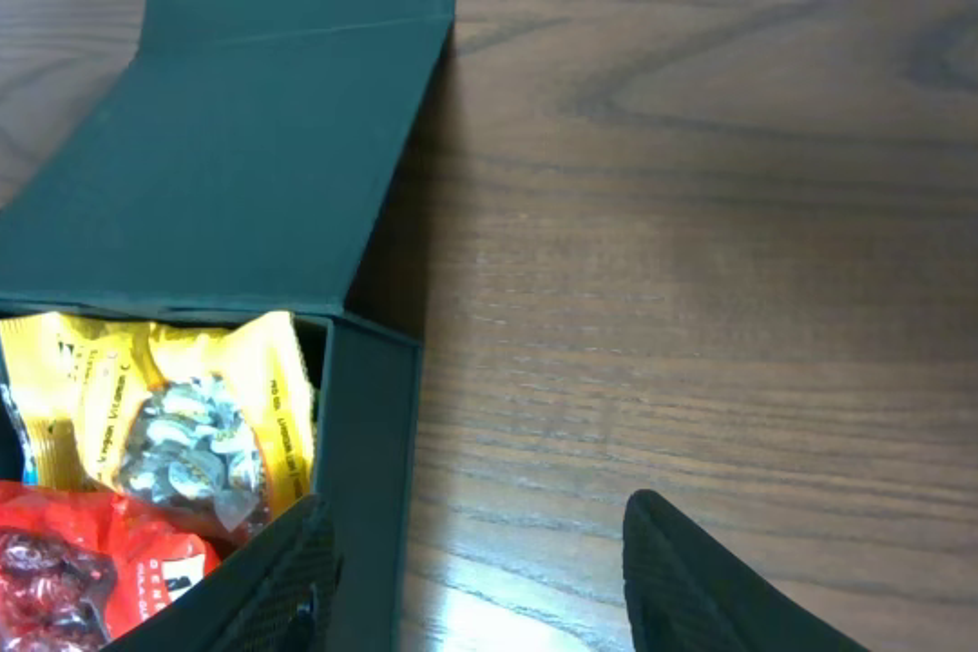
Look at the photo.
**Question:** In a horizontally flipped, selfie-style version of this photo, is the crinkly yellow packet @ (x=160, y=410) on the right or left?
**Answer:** Right.

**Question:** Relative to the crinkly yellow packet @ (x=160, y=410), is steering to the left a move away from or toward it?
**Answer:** Toward.

